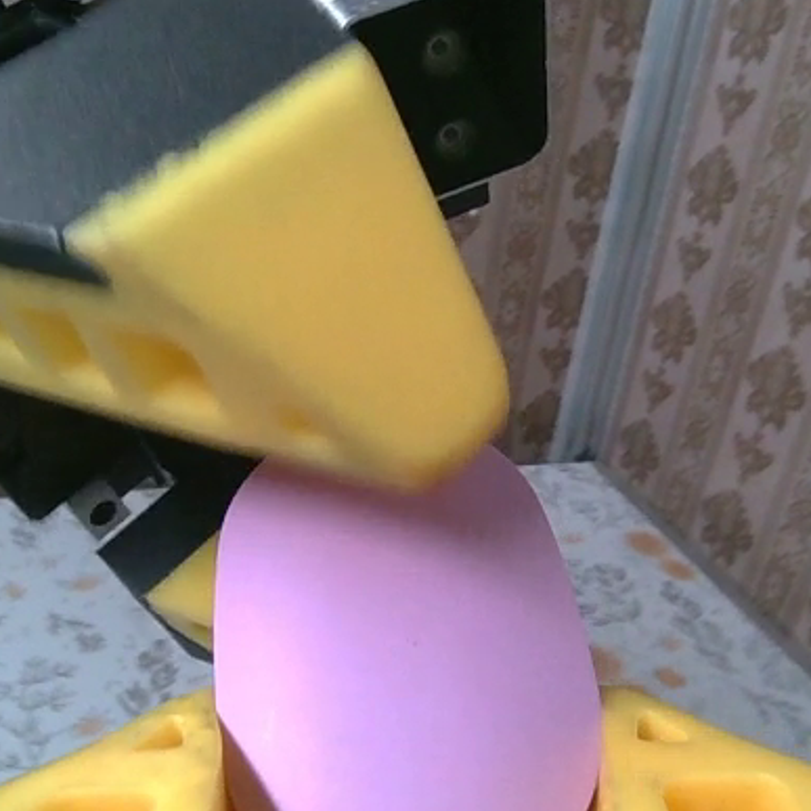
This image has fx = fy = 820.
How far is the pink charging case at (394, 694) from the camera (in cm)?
8.4
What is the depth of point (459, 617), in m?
0.086
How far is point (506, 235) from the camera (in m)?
0.802
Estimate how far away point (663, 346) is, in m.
0.814
